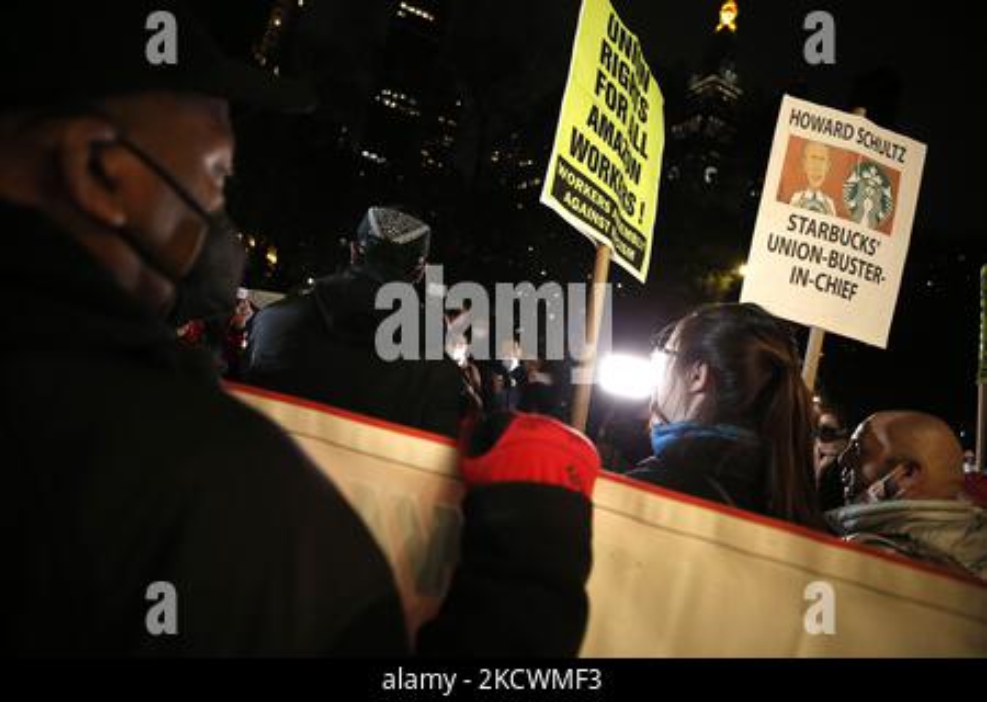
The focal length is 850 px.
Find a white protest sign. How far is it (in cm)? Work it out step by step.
Pixel: (834, 222)
Opposite edges: (827, 330), (843, 112)
Size in the image = √((843 - 827)² + (330 - 112)²) = 219 px
Actual size ≈ 56.6 cm
Distance = focal length · actual size / size in the image = 850 · 56.6 / 219 = 219.7 cm
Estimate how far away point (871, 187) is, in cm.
225.5
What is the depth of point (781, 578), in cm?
107.9
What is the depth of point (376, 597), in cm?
79.9
